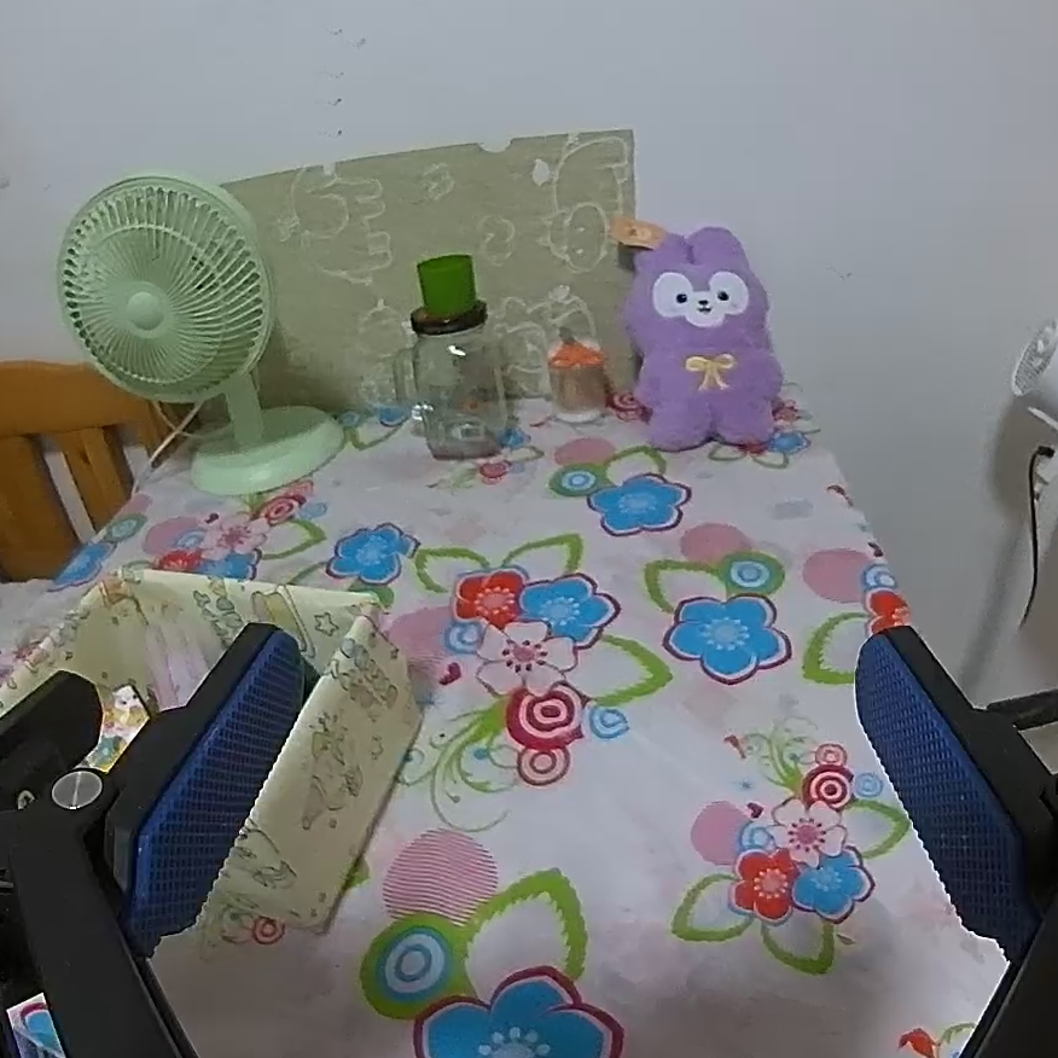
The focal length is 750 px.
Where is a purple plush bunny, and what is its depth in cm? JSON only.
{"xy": [705, 342], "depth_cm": 67.3}
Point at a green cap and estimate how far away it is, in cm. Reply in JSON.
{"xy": [445, 286], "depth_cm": 65.4}
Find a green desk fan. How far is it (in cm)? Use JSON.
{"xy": [186, 339], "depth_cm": 58.0}
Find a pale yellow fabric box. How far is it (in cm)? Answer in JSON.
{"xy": [331, 762], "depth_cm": 30.4}
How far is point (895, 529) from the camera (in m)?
0.898
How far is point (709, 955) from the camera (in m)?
0.265
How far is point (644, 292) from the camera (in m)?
0.712
